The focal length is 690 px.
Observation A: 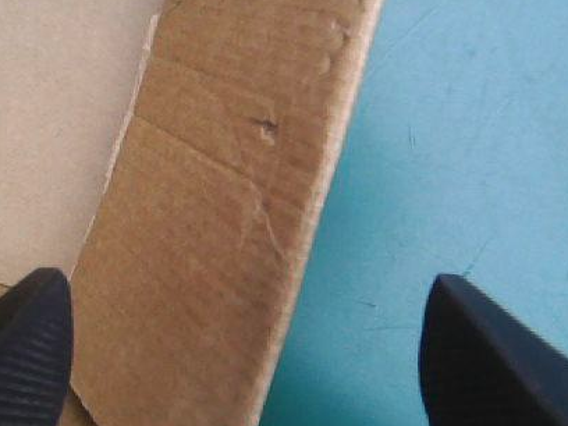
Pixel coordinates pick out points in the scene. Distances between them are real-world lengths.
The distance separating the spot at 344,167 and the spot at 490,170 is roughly 5.2cm.
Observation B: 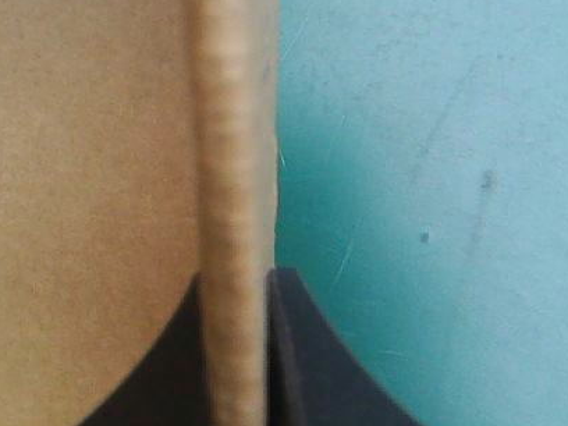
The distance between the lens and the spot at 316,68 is 33.5cm.
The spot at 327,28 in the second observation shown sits 33.5cm from the camera.
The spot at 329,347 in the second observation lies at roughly 9.6cm from the camera.
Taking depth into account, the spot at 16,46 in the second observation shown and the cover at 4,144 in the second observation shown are 2.5cm apart.
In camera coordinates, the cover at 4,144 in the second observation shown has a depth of 16.7cm.
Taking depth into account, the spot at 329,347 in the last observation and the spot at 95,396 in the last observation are 11.4cm apart.
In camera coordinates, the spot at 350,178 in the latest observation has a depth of 33.1cm.
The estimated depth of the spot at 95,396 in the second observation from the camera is 19.0cm.
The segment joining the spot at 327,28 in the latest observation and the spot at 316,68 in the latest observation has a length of 2.1cm.
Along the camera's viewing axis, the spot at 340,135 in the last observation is 33.2cm out.
